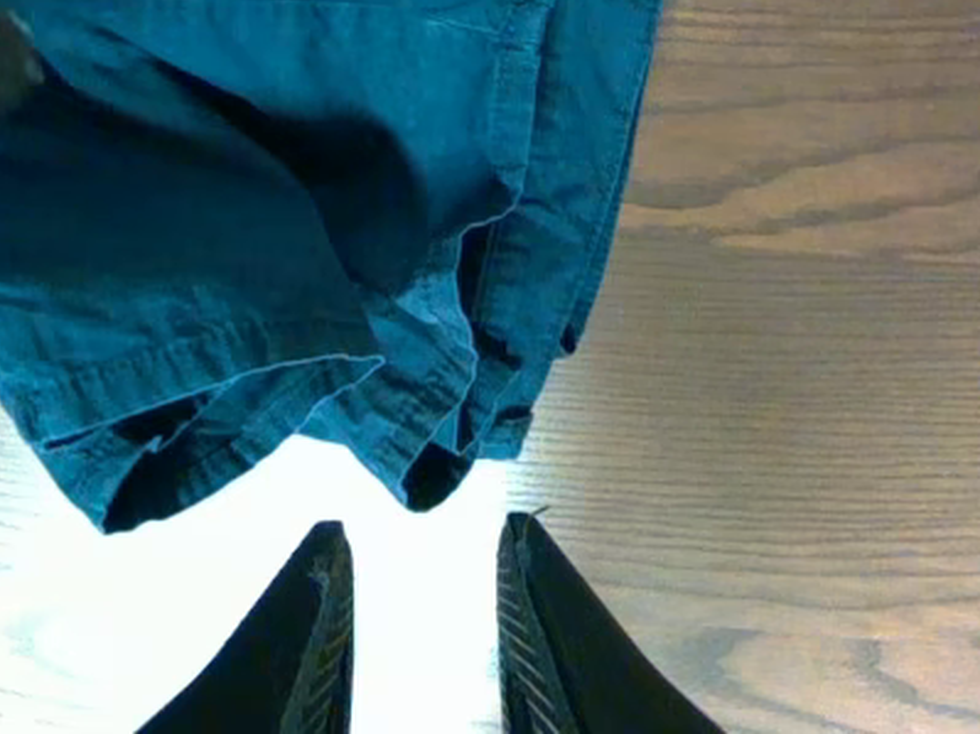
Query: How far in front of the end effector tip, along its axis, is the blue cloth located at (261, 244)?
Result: ~144 millimeters
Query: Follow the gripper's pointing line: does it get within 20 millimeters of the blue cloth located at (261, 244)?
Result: no
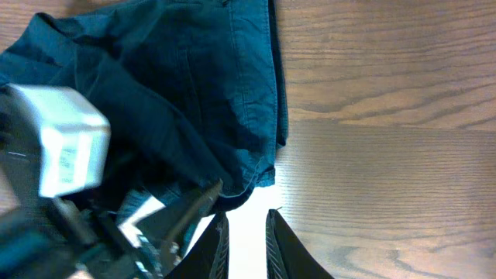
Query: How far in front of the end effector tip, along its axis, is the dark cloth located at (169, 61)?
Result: ~249 millimeters
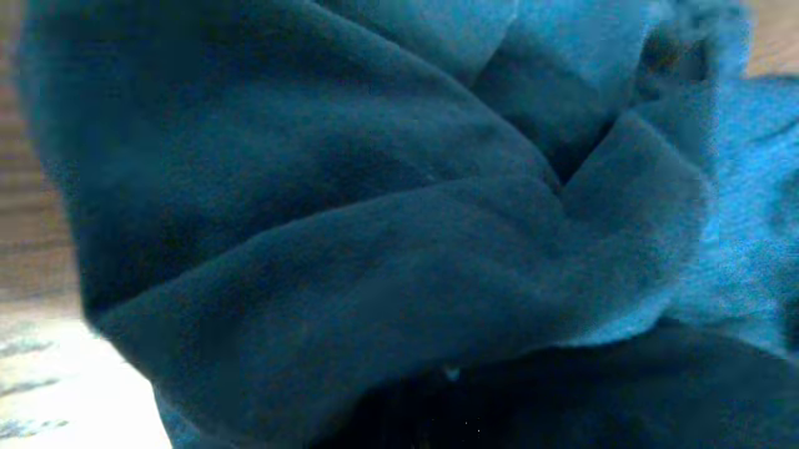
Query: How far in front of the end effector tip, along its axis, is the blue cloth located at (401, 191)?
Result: ~41 millimeters
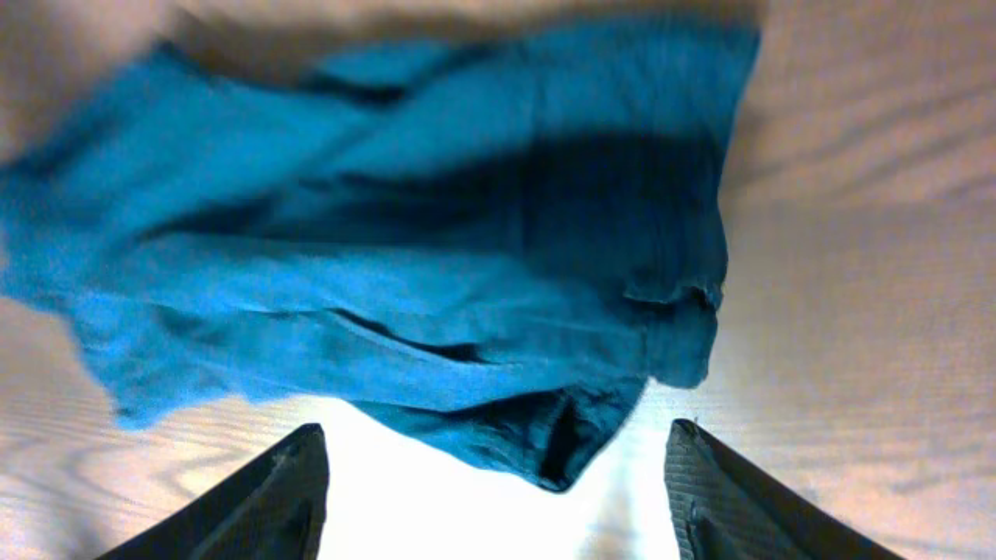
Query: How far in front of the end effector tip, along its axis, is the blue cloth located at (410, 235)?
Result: ~163 millimeters
